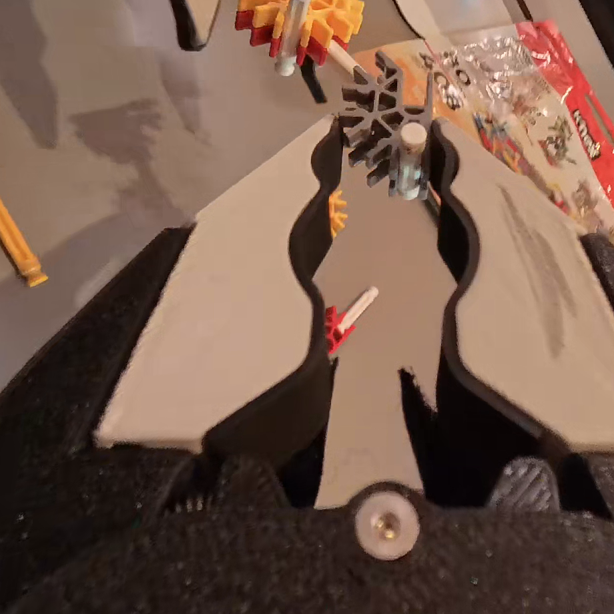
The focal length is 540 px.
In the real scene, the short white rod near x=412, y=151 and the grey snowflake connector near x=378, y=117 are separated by 1.4 centimetres, point to point.
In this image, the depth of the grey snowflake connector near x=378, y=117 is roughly 12.4 centimetres.
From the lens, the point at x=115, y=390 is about 7.7 centimetres away.
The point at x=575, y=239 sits 8.7 centimetres from the camera.
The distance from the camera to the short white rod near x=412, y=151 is 11.8 centimetres.
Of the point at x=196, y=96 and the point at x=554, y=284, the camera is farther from the point at x=196, y=96.
